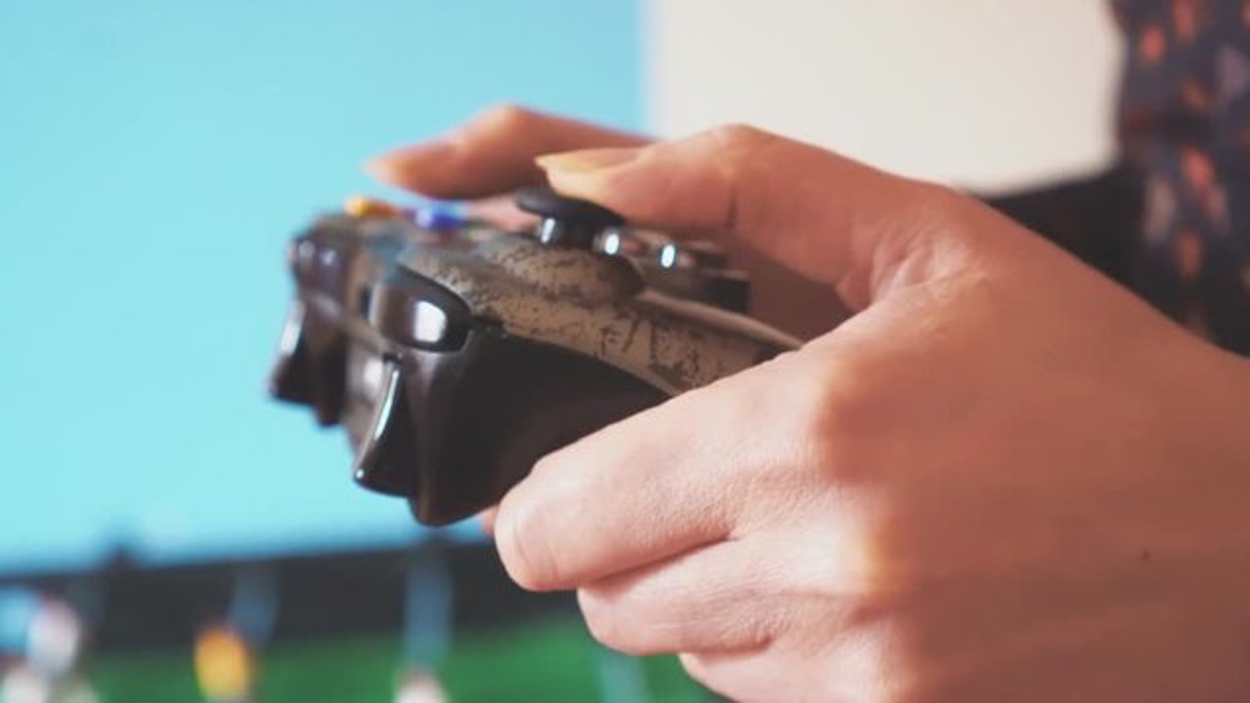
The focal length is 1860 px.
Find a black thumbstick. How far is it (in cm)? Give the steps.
Pixel: (565, 217)
Opposite edges: (516, 202), (624, 223)
Span in the image = sqrt((624 - 516)**2 + (223 - 202)**2) = 110 px
Real span ~ 1.8 cm
Depth = focal length * real span / span in the image = 1860 * 1.8 / 110 = 30.4 cm
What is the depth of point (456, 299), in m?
0.285
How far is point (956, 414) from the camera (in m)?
0.265
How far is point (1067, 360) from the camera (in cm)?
27.7
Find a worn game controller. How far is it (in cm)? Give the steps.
Pixel: (499, 340)
Opposite edges: (276, 368), (795, 340)
Span in the image = sqrt((795 - 276)**2 + (368 - 340)**2) = 520 px
Real span ~ 8.2 cm
Depth = focal length * real span / span in the image = 1860 * 8.2 / 520 = 29.3 cm
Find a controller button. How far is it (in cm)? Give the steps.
Pixel: (387, 440)
Opposite edges: (385, 493), (393, 362)
Span in the image = sqrt((393 - 385)**2 + (493 - 362)**2) = 131 px
Real span ~ 2.0 cm
Depth = focal length * real span / span in the image = 1860 * 2.0 / 131 = 28.4 cm
